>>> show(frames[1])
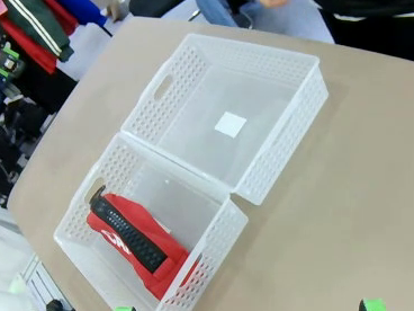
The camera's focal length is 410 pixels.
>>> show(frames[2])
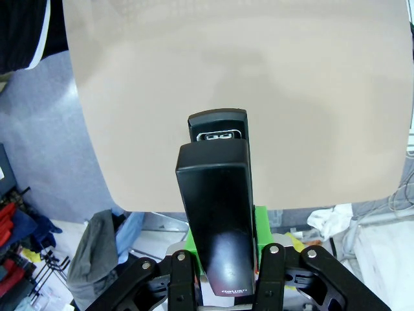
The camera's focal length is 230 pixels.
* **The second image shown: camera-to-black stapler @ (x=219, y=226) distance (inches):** 3.9
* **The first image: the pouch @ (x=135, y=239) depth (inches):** 20.0
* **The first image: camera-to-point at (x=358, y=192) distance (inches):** 18.6
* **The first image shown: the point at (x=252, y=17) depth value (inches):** 90.2
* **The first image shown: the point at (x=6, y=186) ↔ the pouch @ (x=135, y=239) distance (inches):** 95.1
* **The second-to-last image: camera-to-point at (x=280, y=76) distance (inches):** 24.2
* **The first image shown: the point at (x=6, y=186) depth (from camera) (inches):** 100.6
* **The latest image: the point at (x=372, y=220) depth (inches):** 52.2
